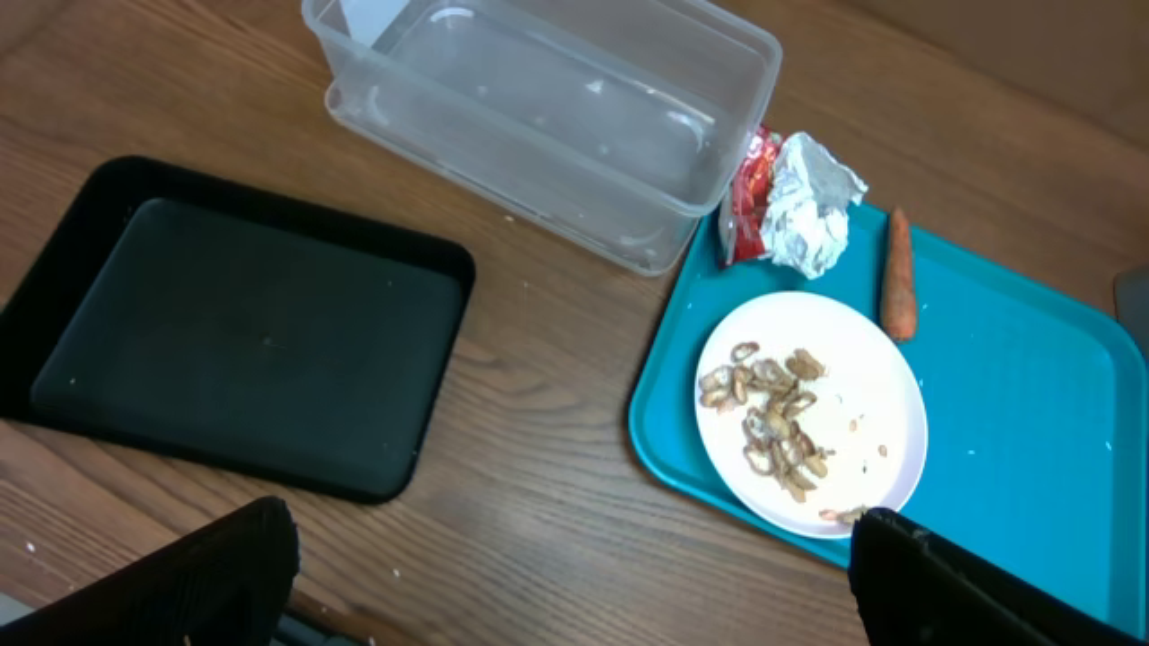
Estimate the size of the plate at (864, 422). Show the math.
Actual span: about 17.1 cm
Opposite edges: (753, 299), (855, 505)
Span in pixels = sqrt((855 - 753)^2 + (505 - 299)^2) = 230 px
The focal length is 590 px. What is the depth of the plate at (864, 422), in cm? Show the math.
Distance = focal length * actual span / span in pixels = 590 * 17.1 / 230 = 43.9 cm
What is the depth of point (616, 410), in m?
0.43
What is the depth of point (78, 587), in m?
0.34
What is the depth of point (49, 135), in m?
0.43
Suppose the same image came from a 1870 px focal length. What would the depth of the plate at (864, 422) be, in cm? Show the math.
Distance = focal length * actual span / span in pixels = 1870 * 17.1 / 230 = 139.0 cm
